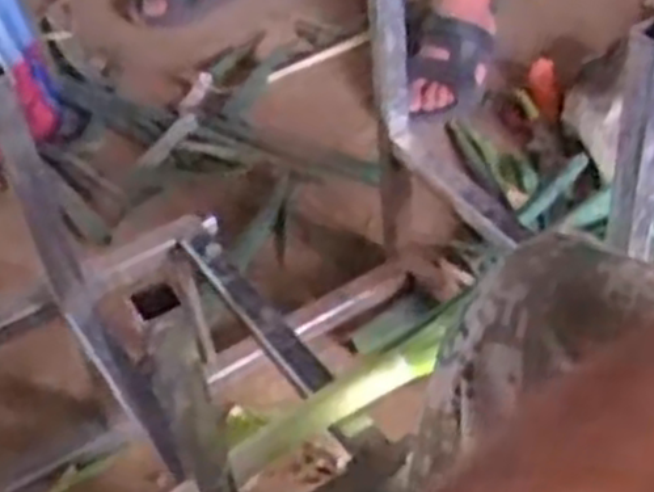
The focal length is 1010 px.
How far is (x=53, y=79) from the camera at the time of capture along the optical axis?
149.5cm

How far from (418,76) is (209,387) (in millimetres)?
575

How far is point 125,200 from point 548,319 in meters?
0.92

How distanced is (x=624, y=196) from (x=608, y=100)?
556 millimetres

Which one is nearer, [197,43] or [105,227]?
[105,227]

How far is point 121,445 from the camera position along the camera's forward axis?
1024 mm

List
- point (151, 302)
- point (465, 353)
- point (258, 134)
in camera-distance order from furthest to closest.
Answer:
point (258, 134), point (151, 302), point (465, 353)

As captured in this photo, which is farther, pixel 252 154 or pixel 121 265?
pixel 252 154

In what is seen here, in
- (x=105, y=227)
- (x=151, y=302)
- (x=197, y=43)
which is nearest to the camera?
(x=151, y=302)

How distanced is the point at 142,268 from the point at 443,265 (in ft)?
1.21

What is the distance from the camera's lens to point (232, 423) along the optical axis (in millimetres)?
1054

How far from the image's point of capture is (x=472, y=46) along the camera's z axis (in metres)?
1.45

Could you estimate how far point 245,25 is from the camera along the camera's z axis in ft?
5.47

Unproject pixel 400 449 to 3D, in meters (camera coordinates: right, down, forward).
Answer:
(0.056, 0.154, 0.776)

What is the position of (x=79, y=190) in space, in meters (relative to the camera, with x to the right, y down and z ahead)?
(-0.313, -0.071, 1.323)

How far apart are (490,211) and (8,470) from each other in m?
0.53

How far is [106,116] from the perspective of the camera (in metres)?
1.46

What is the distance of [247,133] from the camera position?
1.40 metres

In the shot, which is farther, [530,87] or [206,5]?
[206,5]

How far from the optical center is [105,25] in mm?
1664

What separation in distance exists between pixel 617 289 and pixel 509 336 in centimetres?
5.8

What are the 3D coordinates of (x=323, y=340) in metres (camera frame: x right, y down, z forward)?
(-0.003, 0.102, 1.114)

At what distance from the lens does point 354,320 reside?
1.13 metres
